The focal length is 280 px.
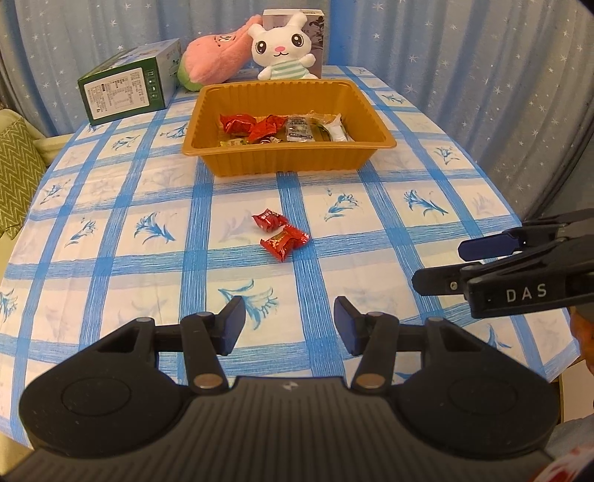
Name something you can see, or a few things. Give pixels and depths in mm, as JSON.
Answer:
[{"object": "tablecloth", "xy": [111, 237], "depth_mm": 303}, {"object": "tray", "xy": [290, 159], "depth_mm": 353}]

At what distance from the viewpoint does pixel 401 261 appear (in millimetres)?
291

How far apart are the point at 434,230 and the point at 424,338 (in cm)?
27.9

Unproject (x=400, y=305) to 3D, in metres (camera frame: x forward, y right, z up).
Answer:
(0.257, 0.110, -0.071)

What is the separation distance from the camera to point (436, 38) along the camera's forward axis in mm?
593

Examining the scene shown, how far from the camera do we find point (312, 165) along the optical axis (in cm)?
37.0

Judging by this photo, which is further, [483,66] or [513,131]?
[513,131]

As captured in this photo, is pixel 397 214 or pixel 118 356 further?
pixel 397 214

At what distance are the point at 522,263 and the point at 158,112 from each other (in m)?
0.64

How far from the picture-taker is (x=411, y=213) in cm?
33.7

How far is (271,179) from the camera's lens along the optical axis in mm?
372

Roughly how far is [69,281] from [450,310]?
0.44 m

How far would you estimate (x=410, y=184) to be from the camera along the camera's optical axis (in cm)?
37.2

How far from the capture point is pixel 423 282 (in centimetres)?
16.7

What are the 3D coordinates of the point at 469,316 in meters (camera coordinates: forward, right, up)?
(0.243, 0.192, -0.088)

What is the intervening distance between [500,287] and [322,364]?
0.547ft

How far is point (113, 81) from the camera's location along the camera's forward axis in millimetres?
436

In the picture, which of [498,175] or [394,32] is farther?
[498,175]
